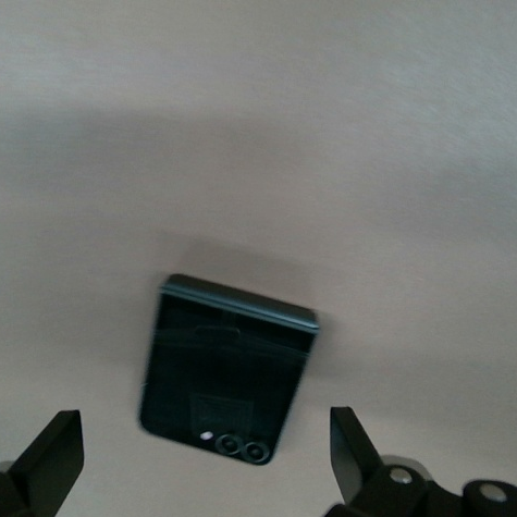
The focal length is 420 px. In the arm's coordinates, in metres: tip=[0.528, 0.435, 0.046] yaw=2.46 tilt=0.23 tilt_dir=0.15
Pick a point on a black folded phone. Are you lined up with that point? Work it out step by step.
Black folded phone: at (226, 376)
Spot straight below the gripper: (219, 379)
Gap right in the picture ≈ 0.004 m
Gap up in the picture ≈ 0.002 m
Picture right, in the arm's axes = (cos(yaw), sin(yaw)) = (cos(2.46), sin(2.46)) = (-0.777, 0.630)
Picture up, in the arm's axes = (-sin(yaw), cos(yaw)) = (-0.630, -0.777)
Move = gap right · picture right + gap up · picture up = 0.004 · (-0.777, 0.630) + 0.002 · (-0.630, -0.777) = (-0.004, 0.001) m
New position = tip + move = (0.528, 0.435) + (-0.004, 0.001) = (0.524, 0.436) m
Distance to move = √((-0.004)² + 0.001²) = 0.004 m
Lined up (within 0.02 m)? 0.004 < 0.02, so yes
